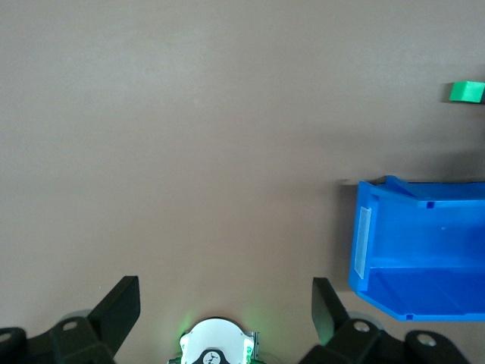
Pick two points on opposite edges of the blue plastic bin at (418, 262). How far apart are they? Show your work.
Physical size ~ 25.9 cm
Edges: (417, 183), (417, 319)
Size in the image = 319 - 183 = 136 px
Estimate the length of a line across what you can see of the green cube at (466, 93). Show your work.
Physical size ~ 3.6 cm
Edges: (466, 102), (467, 81)
Size in the image = sqrt((467 - 466)**2 + (102 - 81)**2) = 21 px
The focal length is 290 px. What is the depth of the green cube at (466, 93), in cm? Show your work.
Distance = focal length * physical size / size in the image = 290 * 3.6 / 21 = 49.7 cm
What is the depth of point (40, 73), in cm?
57.6
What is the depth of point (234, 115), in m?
0.591
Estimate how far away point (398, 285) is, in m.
0.633
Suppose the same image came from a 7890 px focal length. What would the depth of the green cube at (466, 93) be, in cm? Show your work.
Distance = focal length * physical size / size in the image = 7890 * 3.6 / 21 = 1352.6 cm
